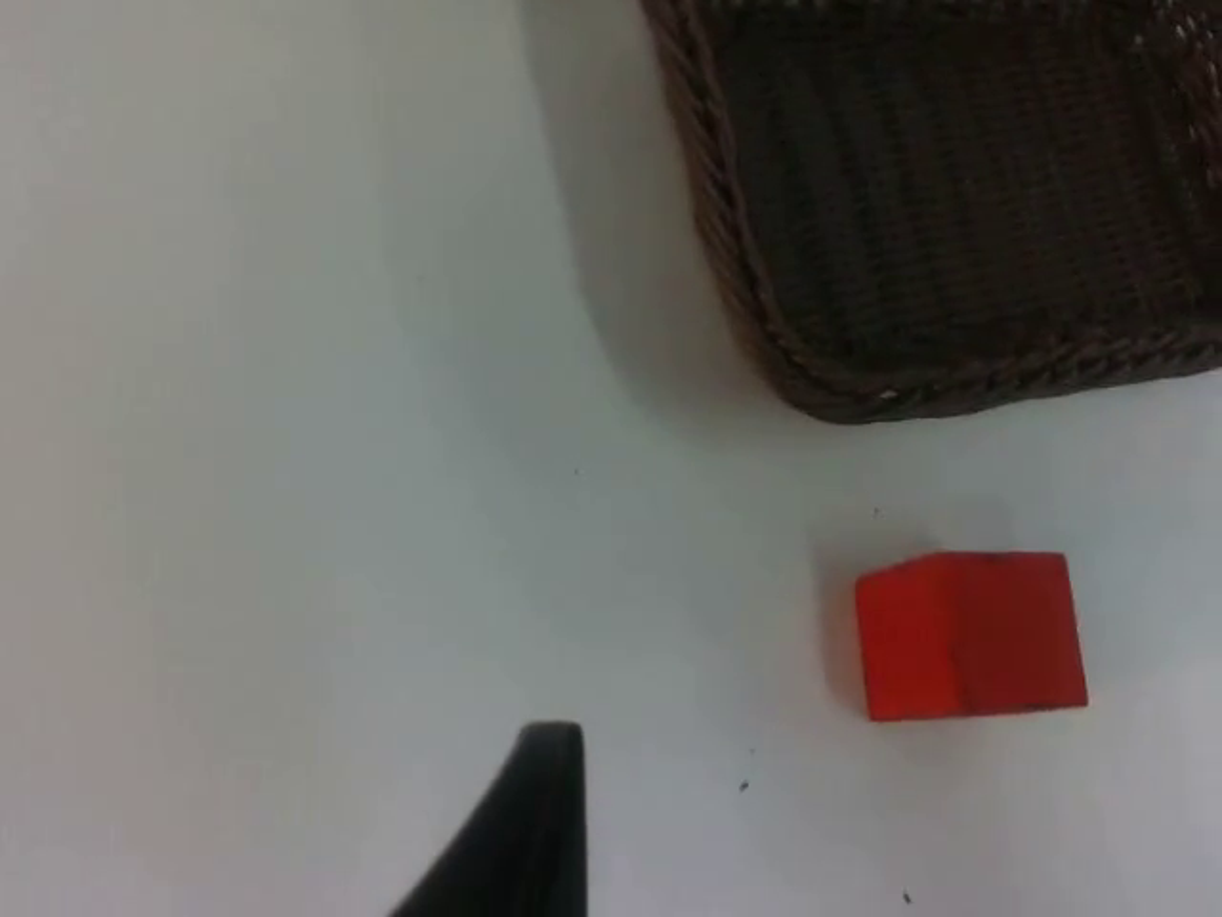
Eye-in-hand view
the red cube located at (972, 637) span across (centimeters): 6.7
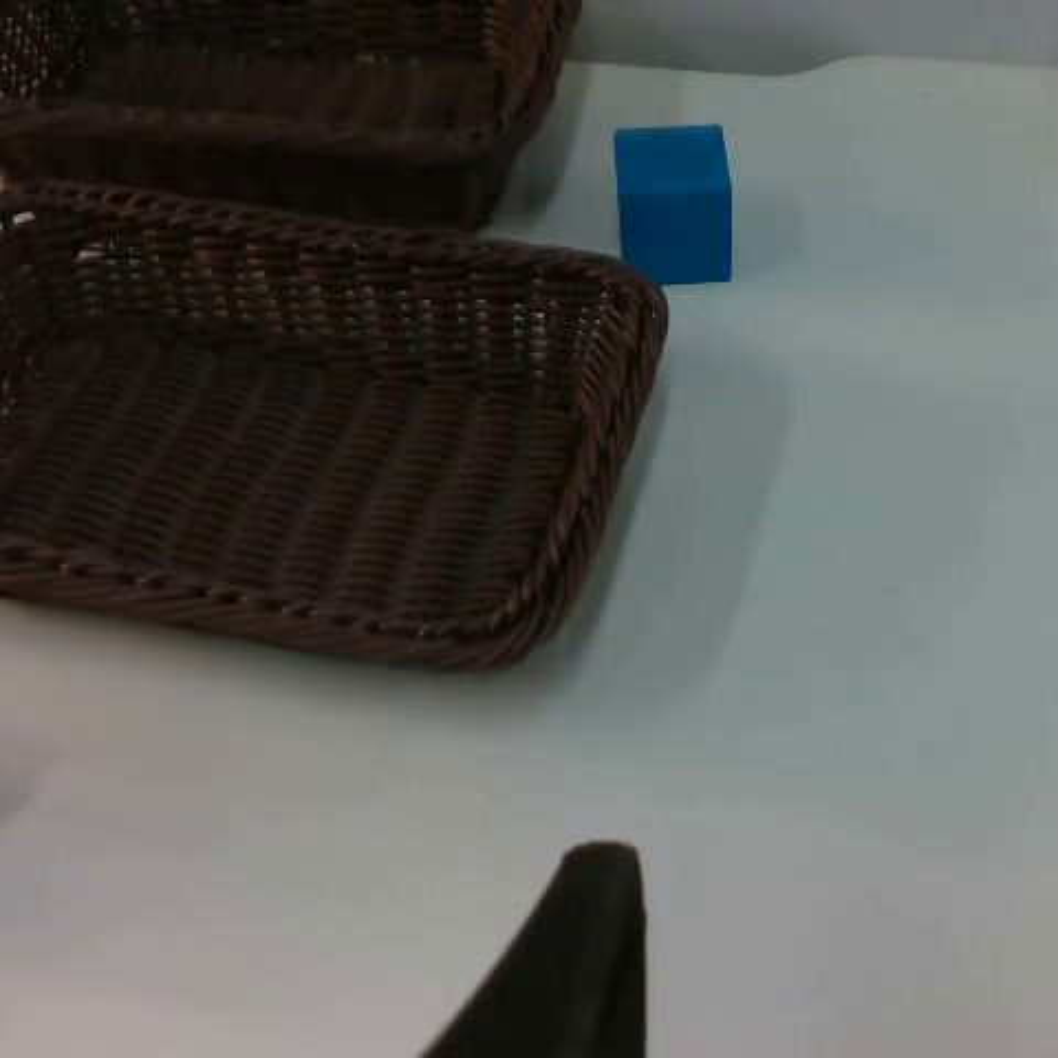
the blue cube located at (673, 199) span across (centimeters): 4.9
